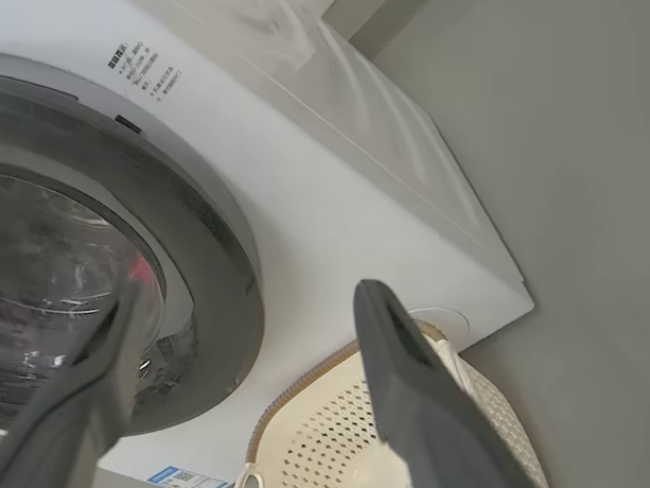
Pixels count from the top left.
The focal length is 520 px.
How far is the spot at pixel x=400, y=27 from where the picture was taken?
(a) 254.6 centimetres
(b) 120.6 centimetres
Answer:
(b)
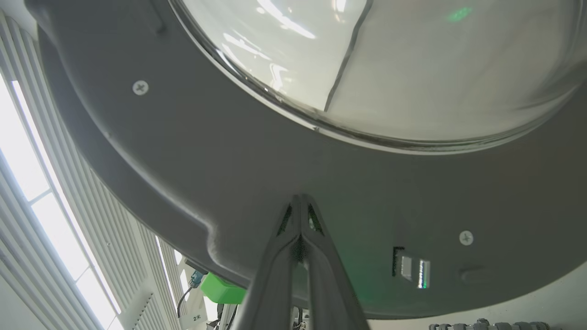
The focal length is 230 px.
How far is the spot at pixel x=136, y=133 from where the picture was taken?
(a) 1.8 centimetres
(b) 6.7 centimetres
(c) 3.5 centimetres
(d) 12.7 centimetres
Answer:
(d)
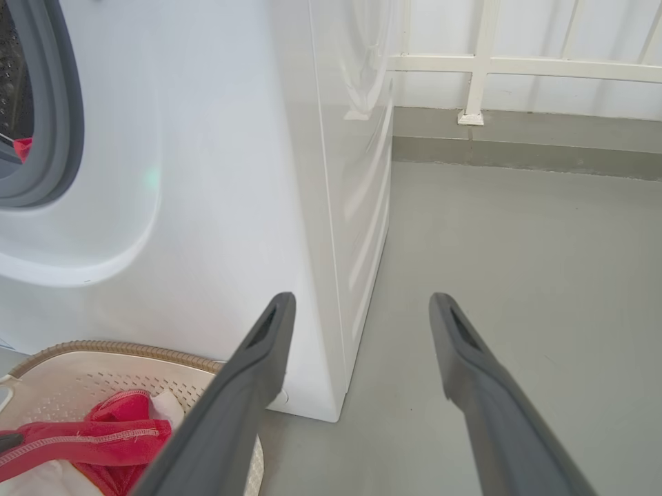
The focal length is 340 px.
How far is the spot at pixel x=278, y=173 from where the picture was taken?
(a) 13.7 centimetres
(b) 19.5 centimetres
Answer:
(b)
